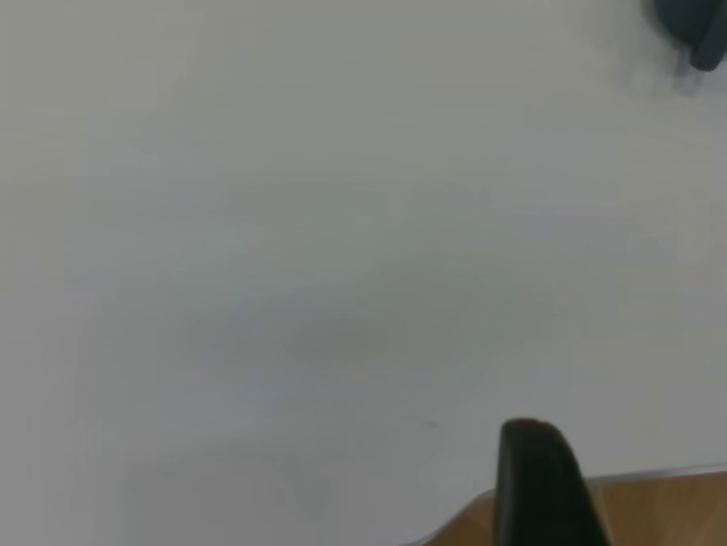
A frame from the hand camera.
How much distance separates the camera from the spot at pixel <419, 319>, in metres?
0.463 metres.
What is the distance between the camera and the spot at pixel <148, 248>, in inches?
18.4 inches.
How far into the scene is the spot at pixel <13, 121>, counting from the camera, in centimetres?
49.2 centimetres.
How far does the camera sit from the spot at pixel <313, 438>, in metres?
0.433 metres.
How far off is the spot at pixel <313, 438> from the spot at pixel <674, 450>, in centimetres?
18.0 centimetres.
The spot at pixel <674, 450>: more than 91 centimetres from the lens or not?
No.
